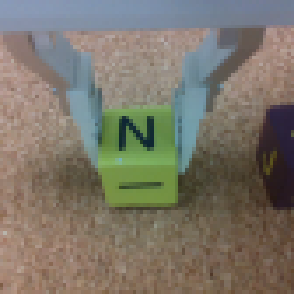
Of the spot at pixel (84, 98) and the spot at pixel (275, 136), the spot at pixel (84, 98) is higher.
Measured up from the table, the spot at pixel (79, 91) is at 6.7 centimetres.
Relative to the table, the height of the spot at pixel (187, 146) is 3.3 centimetres.
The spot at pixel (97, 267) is 0.0 centimetres above the table.
